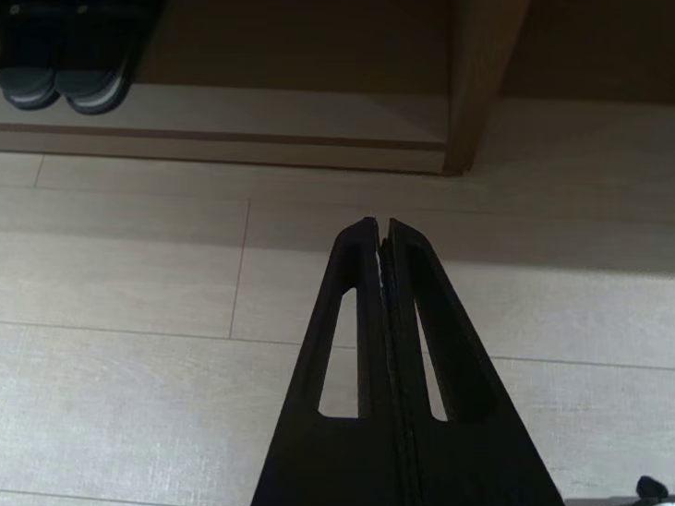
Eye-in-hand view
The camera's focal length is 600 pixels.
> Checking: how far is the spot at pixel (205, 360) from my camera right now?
0.729 m
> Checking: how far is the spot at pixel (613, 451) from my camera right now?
0.678 m
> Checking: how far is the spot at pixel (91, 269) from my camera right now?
0.779 m
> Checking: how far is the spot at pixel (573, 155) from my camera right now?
0.832 m
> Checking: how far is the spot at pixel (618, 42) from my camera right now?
0.904 m
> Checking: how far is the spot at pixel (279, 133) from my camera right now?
0.772 m
